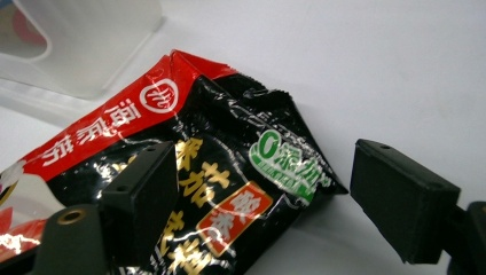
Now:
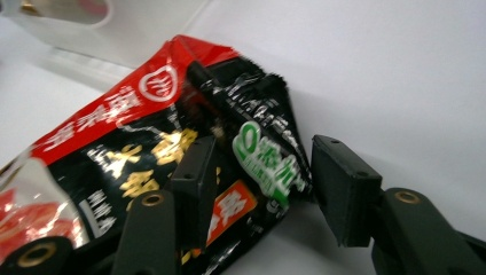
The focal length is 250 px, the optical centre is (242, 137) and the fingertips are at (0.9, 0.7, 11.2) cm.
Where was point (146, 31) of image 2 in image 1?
[88, 63]
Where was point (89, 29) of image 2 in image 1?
[29, 62]
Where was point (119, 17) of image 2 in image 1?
[59, 51]
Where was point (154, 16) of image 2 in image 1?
[96, 50]
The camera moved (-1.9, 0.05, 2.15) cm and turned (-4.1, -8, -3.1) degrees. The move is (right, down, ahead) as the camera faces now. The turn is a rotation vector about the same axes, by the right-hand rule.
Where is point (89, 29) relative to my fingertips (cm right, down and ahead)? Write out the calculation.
Same point in image 1: (29, 62)
Lens distortion: small
Corrected for the turn = (29, 62) rotated by (4.1, 8, 3.1) degrees = (83, 41)
Parallax in y = 41 - 29 = 12 px
Pixels from centre = 41 - 137 = -96 px
Depth = (focal length * move down - pixels from centre * move ahead) / parallax = (250 * 0.05 - (-96) * 2.15) / 12 = (12.5 - (-206.4)) / 12 = 218.9 / 12 = 18.2 cm
Right of the camera: about -11.2 cm
Down from the camera: about -8.0 cm
Offset = (right, down, depth) - fingertips = (-11.2, -8.0, 18.2) - (0.9, 0.7, 11.2) = (-12.1, -8.7, 7.0) cm
If I closed now, would that point be between the fingertips? no
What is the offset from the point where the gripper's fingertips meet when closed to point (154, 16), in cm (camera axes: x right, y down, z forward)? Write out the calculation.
Same point in image 1: (96, 50)
Lens distortion: small
Corrected for the turn = (96, 50) rotated by (4.1, 8, 3.1) degrees = (141, 29)
Parallax in x = 141 - 154 = -13 px
Pixels from centre = 141 - 242 = -101 px
Depth = (focal length * move right - pixels from centre * move ahead) / parallax = (250 * (-1.9) - (-101) * 2.15) / (-13) = (-475 - (-217.15)) / (-13) = -257.85 / (-13) = 19.8 cm
Right of the camera: about -7.1 cm
Down from the camera: about -9.7 cm
Offset = (right, down, depth) - fingertips = (-7.1, -9.7, 19.8) - (0.9, 0.7, 11.2) = (-8.0, -10.4, 8.6) cm
If I closed now, would that point be between the fingertips? no
